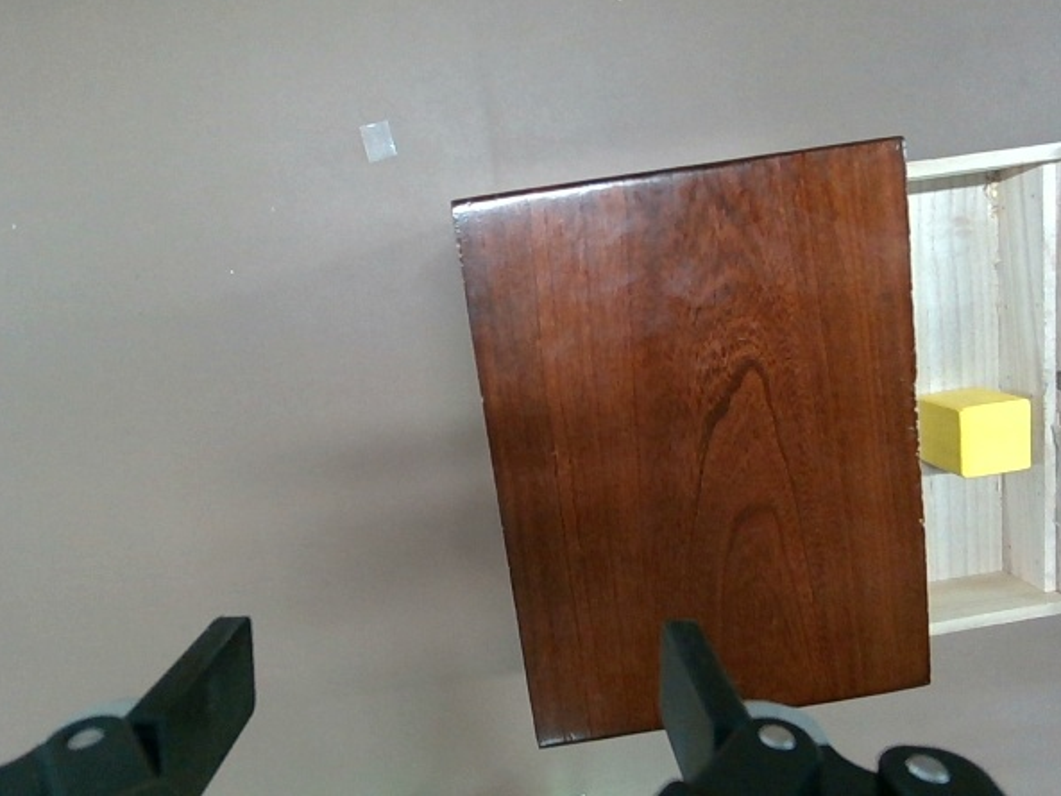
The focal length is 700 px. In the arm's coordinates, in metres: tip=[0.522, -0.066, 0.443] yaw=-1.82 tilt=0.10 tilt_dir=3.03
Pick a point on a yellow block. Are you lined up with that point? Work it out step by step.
Yellow block: pixel (972, 428)
Where the gripper would land: (479, 405)
Gap right in the picture ≈ 0.326 m
Gap up in the picture ≈ -0.035 m
Picture right, in the arm's axes = (cos(yaw), sin(yaw)) = (cos(-1.82), sin(-1.82)) = (-0.247, -0.969)
Picture up, in the arm's axes = (-sin(yaw), cos(yaw)) = (0.969, -0.247)
Move = gap right · picture right + gap up · picture up = 0.326 · (-0.247, -0.969) + (-0.035) · (0.969, -0.247) = (-0.114, -0.307) m
Target = tip + move = (0.522, -0.066) + (-0.114, -0.307) = (0.408, -0.373) m
Distance to move = √((-0.114)² + (-0.307)²) = 0.327 m
Lined up (within 0.02 m)? 0.327 ≥ 0.02, so no
